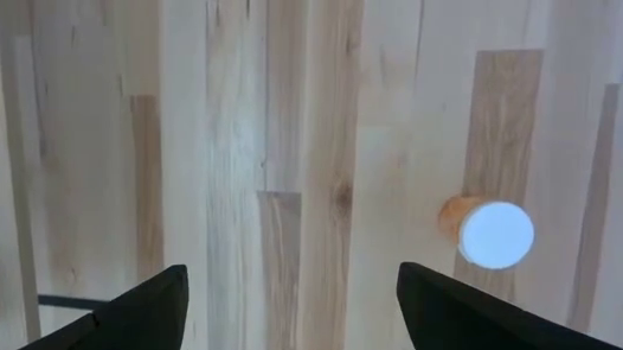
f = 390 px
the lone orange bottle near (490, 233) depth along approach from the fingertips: 5.1 inches
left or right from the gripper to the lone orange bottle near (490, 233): right
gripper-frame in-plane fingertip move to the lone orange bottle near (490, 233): right: 5.5 inches / down: 1.5 inches
